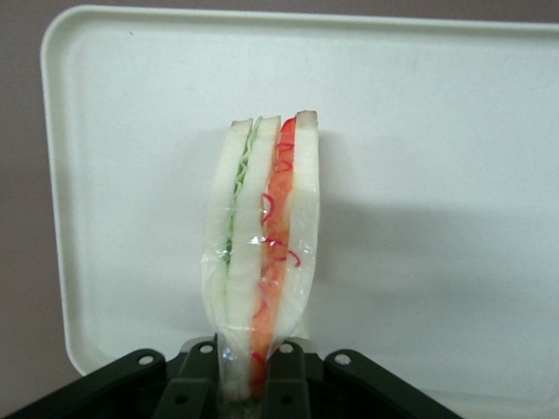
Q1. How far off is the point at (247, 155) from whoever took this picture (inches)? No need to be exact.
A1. 6

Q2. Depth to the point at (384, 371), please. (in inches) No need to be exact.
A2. 4

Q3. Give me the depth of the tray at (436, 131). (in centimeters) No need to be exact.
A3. 21

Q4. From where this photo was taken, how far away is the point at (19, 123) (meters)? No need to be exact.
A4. 0.23

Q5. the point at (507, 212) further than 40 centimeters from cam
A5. no

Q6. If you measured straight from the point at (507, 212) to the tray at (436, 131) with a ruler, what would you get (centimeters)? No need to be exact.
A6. 7

